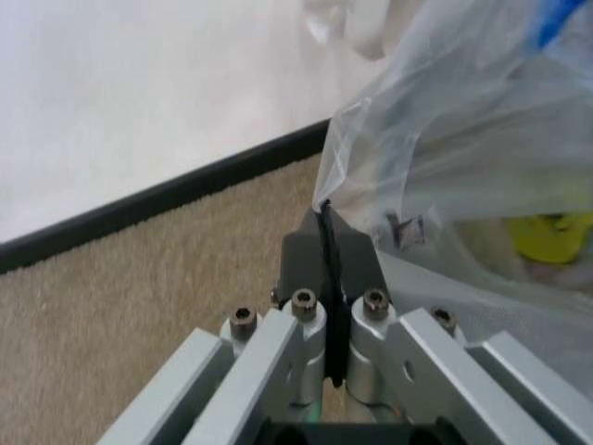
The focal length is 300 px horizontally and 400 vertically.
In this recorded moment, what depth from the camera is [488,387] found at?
6.2cm

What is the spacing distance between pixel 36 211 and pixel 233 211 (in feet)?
0.942

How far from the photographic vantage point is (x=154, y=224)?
51.2 cm

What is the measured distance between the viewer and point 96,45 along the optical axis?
0.321m

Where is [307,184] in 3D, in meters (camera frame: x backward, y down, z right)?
(-0.515, -0.050, 0.021)

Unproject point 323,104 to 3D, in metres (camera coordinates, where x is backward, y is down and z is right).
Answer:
(-0.476, -0.141, 0.046)

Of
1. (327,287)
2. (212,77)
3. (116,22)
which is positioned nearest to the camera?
(327,287)

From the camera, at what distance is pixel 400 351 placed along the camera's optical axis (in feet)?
0.260

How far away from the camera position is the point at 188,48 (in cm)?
35.2

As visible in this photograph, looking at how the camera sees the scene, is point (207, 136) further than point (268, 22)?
Yes

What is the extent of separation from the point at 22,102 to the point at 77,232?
195 mm

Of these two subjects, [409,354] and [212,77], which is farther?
[212,77]

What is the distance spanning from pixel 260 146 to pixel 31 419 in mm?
435

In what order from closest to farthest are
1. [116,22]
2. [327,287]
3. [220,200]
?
1. [327,287]
2. [116,22]
3. [220,200]

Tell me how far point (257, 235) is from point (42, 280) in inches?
14.24

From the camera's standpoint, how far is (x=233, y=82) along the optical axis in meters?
0.401

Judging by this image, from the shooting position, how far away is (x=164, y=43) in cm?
34.0

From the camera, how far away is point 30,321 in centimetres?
46.6

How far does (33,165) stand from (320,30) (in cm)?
39.0

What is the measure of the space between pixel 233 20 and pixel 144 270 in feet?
1.048

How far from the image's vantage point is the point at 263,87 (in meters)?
0.420

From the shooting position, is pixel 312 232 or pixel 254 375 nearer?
pixel 254 375

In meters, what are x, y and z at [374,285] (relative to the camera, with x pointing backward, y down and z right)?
(-0.101, 0.016, 0.027)
